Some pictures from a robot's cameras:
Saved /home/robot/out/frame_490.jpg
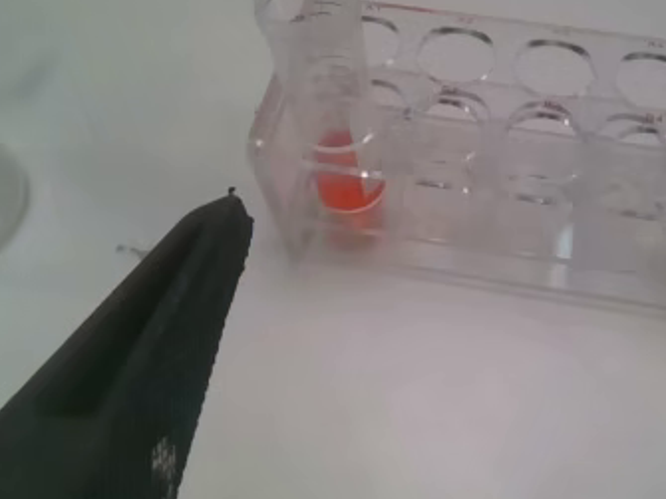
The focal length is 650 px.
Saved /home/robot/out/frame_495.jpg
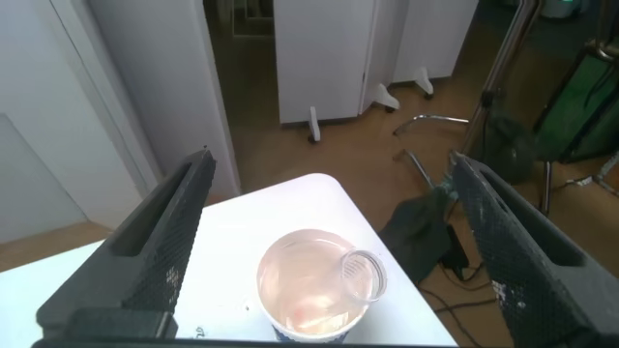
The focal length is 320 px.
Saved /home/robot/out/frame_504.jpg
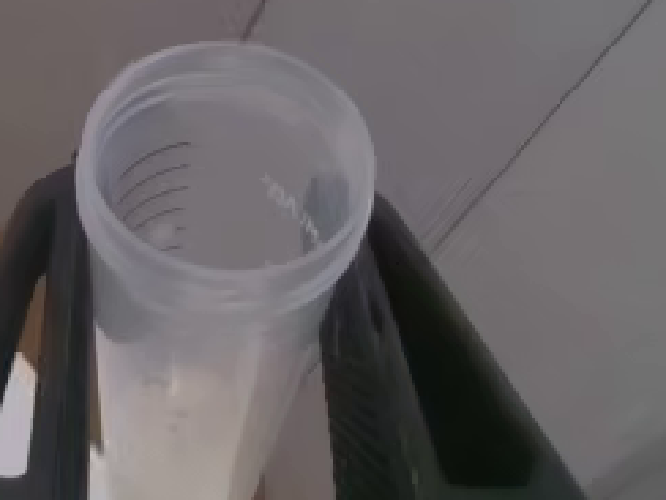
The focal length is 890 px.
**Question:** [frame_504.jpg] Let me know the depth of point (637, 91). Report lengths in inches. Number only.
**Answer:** 38

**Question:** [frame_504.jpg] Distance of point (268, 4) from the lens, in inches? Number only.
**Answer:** 49

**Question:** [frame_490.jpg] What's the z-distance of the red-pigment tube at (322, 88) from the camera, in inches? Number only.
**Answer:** 9

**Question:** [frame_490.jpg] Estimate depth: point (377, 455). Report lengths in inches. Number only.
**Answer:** 10

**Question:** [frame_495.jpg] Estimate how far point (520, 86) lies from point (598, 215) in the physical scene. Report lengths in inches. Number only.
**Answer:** 37

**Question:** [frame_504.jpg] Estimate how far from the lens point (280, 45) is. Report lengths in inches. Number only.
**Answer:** 49

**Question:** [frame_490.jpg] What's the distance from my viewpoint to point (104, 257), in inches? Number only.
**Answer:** 12

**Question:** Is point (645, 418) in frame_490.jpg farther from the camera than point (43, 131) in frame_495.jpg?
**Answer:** No.

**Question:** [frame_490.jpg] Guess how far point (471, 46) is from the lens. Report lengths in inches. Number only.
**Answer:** 10

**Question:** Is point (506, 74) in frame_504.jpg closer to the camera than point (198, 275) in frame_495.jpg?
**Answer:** No.

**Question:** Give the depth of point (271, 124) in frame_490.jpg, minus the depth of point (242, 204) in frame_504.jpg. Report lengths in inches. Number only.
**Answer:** 4

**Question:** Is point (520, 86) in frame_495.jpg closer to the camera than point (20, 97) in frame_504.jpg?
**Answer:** No.

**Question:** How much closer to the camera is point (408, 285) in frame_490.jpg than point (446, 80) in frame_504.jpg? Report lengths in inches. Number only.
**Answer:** 34

